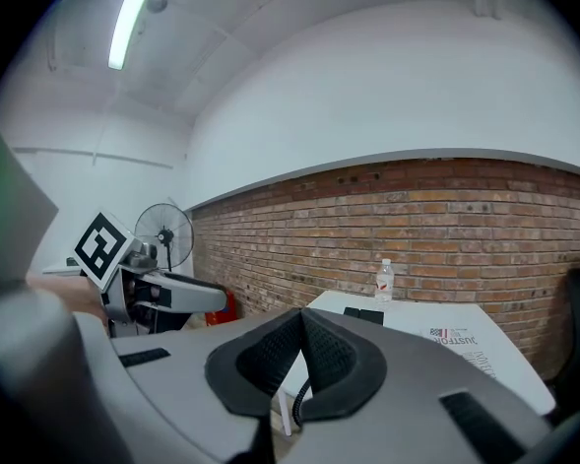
Question: distance from camera to the point at (204,186)?
Answer: The point at (204,186) sits about 61.3 inches away.

Question: what's the real distance the point at (189,141) to the phone near (363,314)
Answer: Roughly 129.5 inches in a straight line.

Question: What distance separates the phone near (363,314) from the camera?
Answer: Roughly 14.7 inches from the viewpoint.

Question: Pick the nearer of the point at (261,252) and the point at (306,167).
Answer: The point at (306,167), by the look of it.

Question: Taking 60 inches as the threshold, is the point at (393,175) beyond it from the camera?
Answer: No

Question: farther from camera: the point at (328,228) or the point at (189,141)?
Answer: My answer is the point at (189,141).

Question: In three-dimensional space, how far apart are the point at (328,228) and the point at (204,186)?
Answer: They're about 58.6 inches apart.

Question: Need depth of the point at (296,176) from the camera.
Answer: 35.8 inches.

